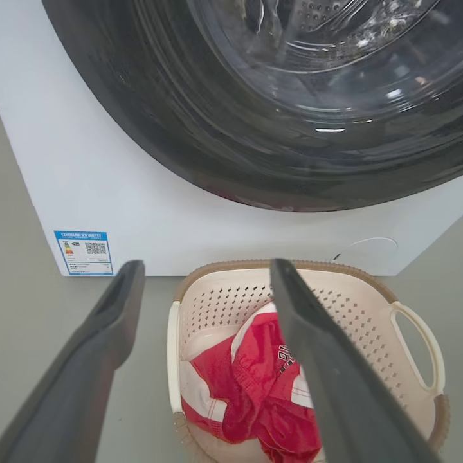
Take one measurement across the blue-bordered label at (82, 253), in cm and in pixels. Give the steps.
True span ~ 6.8 cm
Edges: (62, 253), (109, 253)
Apparent span = 109 - 62 = 47 px
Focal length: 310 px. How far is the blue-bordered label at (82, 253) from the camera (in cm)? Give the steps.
Distance from the camera = focal length * true span / apparent span = 310 * 6.8 / 47 = 44.9 cm
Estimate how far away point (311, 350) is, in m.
0.073
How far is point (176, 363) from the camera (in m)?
0.309
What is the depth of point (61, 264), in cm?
47.8
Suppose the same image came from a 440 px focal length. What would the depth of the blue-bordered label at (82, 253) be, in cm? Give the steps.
Distance from the camera = focal length * true span / apparent span = 440 * 6.8 / 47 = 63.7 cm
